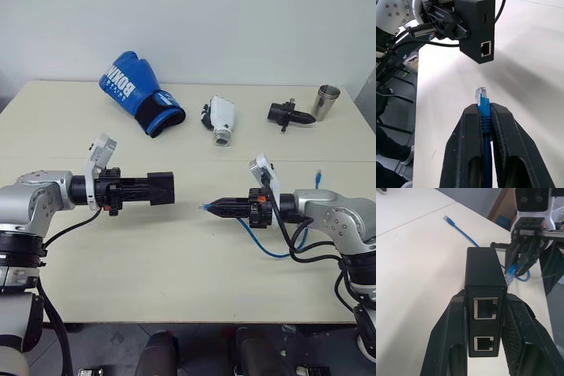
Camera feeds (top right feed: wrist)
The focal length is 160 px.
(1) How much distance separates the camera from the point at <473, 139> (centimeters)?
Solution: approximately 6.3 centimeters
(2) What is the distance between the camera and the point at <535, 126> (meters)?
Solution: approximately 0.187 meters
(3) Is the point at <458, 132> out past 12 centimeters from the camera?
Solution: no
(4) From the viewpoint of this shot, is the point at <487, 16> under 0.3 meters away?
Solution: yes
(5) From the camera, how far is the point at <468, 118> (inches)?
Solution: approximately 2.9 inches
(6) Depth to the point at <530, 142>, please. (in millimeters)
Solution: approximately 64 millimeters
